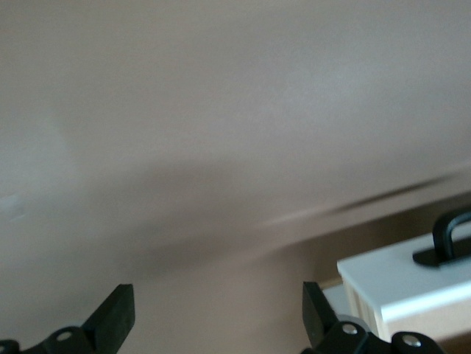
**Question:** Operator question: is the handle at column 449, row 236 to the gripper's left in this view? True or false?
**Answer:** False.

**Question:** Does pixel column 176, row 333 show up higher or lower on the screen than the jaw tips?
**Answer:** Lower.

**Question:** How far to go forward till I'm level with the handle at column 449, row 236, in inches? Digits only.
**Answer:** 2.4

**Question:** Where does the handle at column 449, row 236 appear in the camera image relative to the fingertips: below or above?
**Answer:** Above.

